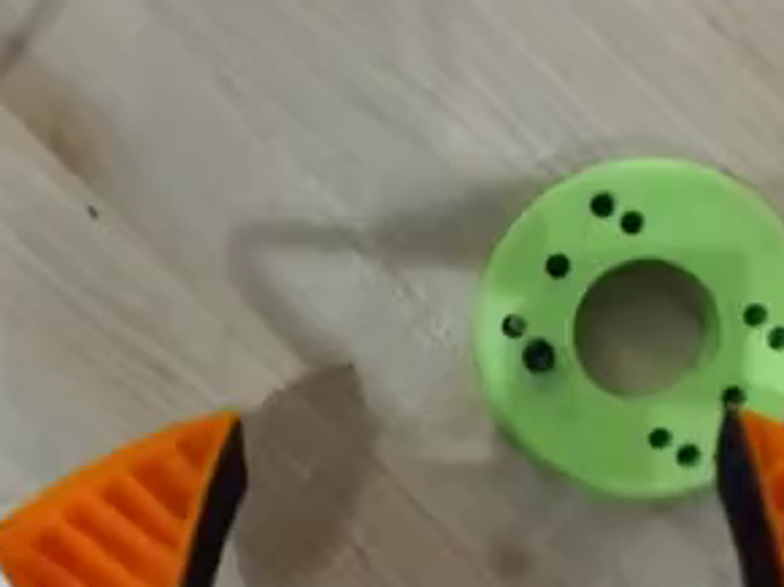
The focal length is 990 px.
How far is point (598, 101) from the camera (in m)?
0.27
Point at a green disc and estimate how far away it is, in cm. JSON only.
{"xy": [669, 212], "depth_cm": 25.7}
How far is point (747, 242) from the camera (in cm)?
25.7
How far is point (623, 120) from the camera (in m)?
0.28
